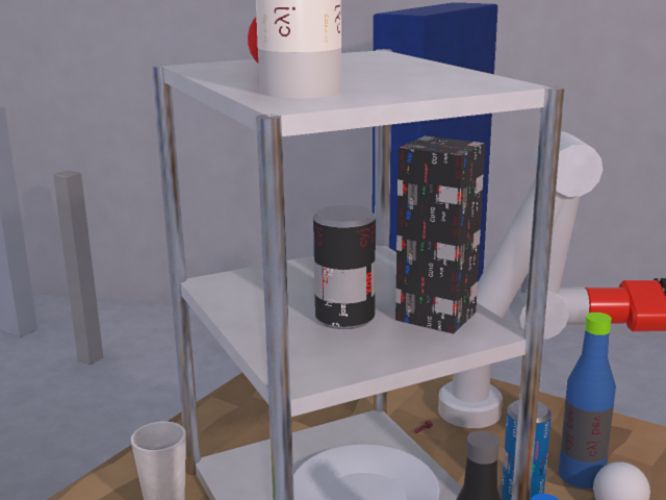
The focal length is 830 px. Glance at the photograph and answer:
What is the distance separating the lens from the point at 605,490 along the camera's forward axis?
1004 millimetres

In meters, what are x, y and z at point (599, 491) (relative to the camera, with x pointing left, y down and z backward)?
(-0.325, 0.293, -1.011)

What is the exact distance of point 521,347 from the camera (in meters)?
0.869

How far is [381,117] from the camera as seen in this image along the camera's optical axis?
27.97 inches

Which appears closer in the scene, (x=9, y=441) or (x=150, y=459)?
(x=150, y=459)

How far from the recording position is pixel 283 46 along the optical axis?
28.66 inches

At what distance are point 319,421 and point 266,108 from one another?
66.1cm

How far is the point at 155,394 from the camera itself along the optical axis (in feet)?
9.474

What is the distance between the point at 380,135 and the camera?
1089mm

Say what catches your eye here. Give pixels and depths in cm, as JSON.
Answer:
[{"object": "bottle", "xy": [588, 407], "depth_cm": 104.1}, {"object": "can", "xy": [344, 266], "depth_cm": 86.8}, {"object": "box", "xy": [438, 231], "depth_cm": 85.4}]

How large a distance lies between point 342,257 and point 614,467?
448 millimetres

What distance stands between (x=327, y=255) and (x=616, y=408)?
7.131ft

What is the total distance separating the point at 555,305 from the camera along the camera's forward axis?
1184mm

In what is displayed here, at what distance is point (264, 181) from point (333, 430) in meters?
0.602

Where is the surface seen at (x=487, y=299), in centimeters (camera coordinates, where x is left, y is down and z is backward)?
(-21.7, 6.9, -116.7)

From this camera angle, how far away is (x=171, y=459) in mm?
993

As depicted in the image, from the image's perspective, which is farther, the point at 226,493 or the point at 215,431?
the point at 215,431

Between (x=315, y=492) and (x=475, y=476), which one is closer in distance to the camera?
(x=475, y=476)
